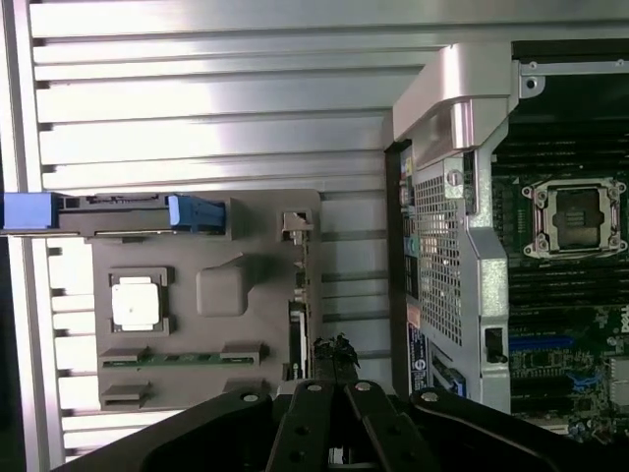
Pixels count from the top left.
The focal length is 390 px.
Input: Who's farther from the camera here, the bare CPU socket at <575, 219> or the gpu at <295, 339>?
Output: The bare CPU socket
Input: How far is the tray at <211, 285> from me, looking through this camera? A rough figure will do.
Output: 231 mm
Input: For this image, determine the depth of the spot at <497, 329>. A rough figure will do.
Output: 215 mm
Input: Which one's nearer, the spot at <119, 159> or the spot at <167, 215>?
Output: The spot at <167, 215>
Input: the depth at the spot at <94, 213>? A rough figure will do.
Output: 219 mm
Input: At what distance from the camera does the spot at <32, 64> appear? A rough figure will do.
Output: 367 mm
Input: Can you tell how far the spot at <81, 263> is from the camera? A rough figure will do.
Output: 373 mm
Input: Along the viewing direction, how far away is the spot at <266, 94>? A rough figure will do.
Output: 371 mm
